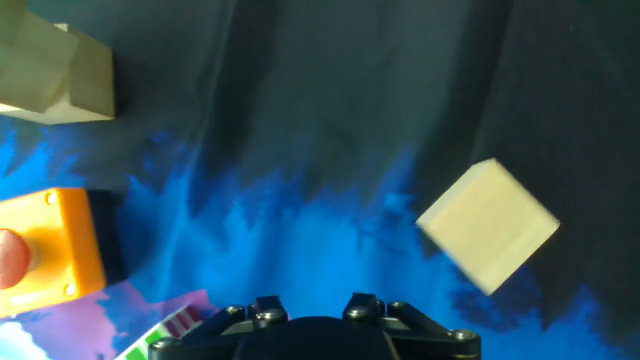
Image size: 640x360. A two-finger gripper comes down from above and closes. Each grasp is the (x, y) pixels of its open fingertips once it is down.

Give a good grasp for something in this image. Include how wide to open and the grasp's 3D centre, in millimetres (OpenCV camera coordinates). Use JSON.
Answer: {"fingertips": [[432, 182], [523, 268]], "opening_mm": 87, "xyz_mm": [111, 35, 325]}

